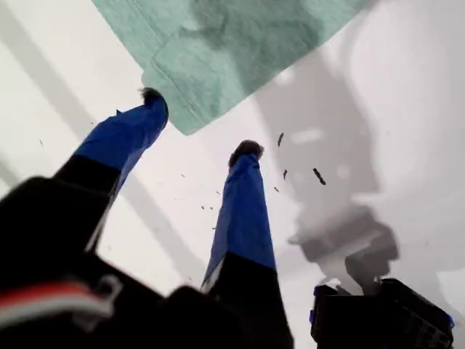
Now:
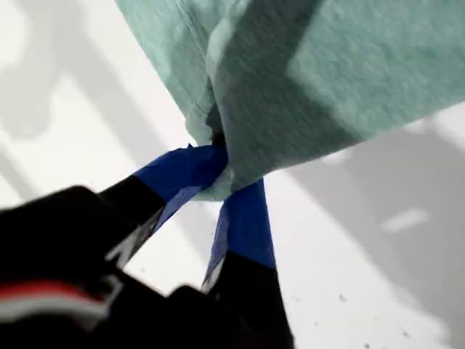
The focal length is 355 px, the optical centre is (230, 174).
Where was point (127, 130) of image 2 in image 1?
[29, 58]
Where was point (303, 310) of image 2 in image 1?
[169, 182]
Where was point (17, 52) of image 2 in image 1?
out of view
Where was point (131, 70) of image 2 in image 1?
[26, 12]
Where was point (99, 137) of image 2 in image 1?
[11, 67]
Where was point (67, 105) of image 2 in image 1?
out of view
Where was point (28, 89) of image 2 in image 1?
out of view
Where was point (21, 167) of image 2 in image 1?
out of view
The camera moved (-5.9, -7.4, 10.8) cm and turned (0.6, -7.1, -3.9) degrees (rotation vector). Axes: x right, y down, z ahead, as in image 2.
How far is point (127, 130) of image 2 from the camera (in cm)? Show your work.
Match in image 1: (29, 58)
Lens distortion: small
Without the rotation = (29, 58) rotated by (-0.6, 7.1, 3.9) degrees = (92, 57)
Parallax in y = 57 - 130 = -73 px
Pixels from centre = 57 - 174 = -117 px
Depth = (focal length * move down - pixels from centre * move ahead) / parallax = (355 * (-7.4) - (-117) * 10.8) / (-73) = (-2627 - (-1263.6)) / (-73) = -1363.4 / (-73) = 18.7 cm
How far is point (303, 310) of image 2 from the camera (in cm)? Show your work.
Match in image 1: (169, 182)
Lens distortion: small
Without the rotation = (169, 182) rotated by (-0.6, 7.1, 3.9) degrees = (213, 183)
Parallax in y = 183 - 310 = -127 px
Pixels from centre = 183 - 174 = 9 px
Depth = (focal length * move down - pixels from centre * move ahead) / parallax = (355 * (-7.4) - 9 * 10.8) / (-127) = (-2627 - 97.2) / (-127) = -2724.2 / (-127) = 21.5 cm
